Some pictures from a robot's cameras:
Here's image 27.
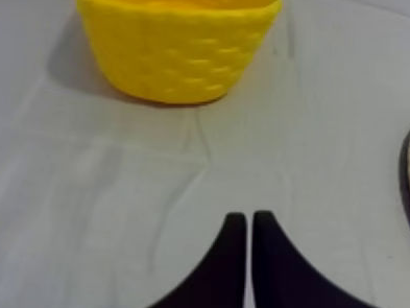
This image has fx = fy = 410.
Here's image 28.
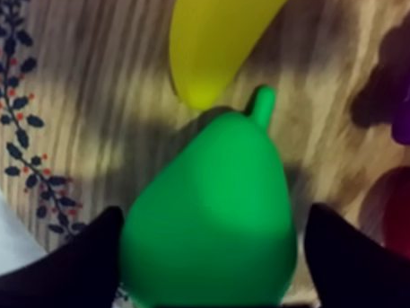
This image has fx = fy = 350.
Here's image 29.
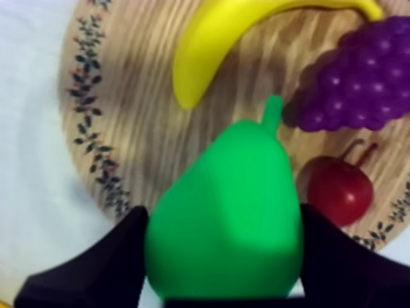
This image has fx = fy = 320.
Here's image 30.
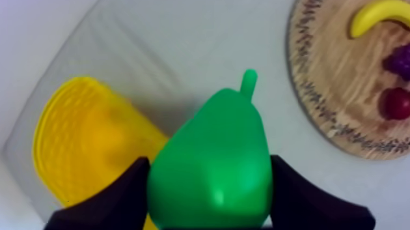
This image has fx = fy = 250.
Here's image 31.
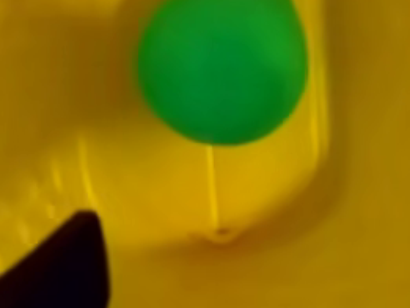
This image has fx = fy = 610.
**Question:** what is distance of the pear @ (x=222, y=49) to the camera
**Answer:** around 0.200 m

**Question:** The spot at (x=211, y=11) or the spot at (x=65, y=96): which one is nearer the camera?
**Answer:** the spot at (x=211, y=11)

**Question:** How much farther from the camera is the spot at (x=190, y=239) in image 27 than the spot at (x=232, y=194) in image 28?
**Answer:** 0.209 m

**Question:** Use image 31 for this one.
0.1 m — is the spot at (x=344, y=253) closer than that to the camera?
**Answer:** no

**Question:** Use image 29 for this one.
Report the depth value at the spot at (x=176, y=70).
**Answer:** around 0.196 m

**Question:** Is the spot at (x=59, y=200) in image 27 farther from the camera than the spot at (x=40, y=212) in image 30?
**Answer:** no

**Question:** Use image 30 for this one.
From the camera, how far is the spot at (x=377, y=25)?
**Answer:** around 0.319 m

